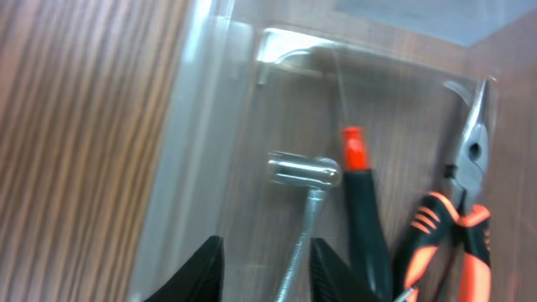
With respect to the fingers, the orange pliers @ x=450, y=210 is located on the right.
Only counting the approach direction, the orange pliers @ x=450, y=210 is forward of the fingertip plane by 0.06 m.
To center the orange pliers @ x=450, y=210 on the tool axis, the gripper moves 0.11 m to the right and 0.03 m down.
